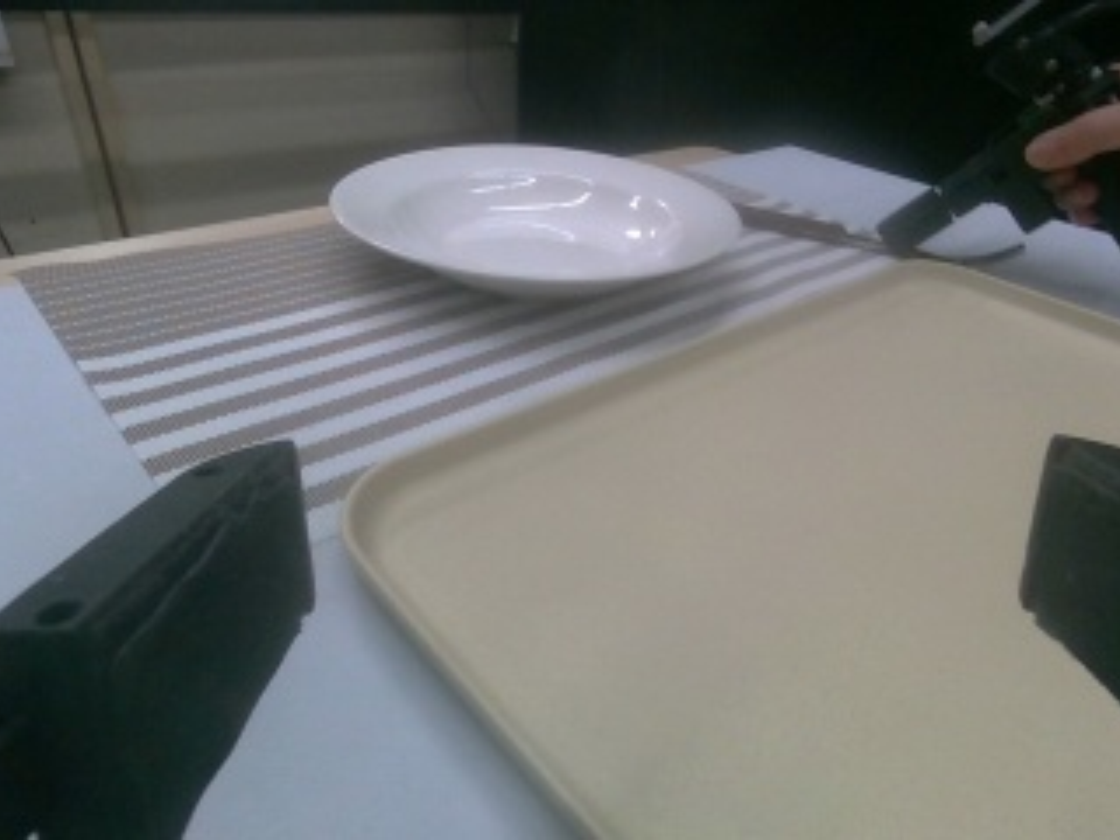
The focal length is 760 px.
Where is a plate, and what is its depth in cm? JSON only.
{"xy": [533, 211], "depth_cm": 46.0}
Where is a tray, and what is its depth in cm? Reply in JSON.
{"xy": [824, 456], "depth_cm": 28.0}
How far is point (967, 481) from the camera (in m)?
0.275
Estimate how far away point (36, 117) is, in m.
1.200
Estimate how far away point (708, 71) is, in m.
1.285
